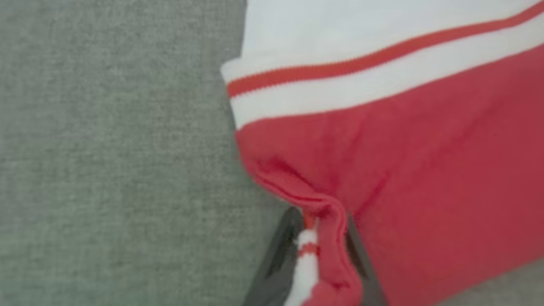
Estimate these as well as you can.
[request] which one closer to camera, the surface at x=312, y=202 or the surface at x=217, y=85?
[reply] The surface at x=312, y=202.
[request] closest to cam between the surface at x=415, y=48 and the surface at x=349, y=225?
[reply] The surface at x=349, y=225.
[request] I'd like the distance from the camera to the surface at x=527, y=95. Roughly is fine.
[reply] Approximately 0.11 m.
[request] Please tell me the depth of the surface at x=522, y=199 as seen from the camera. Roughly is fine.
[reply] Approximately 0.10 m.
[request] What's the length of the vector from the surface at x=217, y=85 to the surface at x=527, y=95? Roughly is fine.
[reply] Approximately 0.09 m.
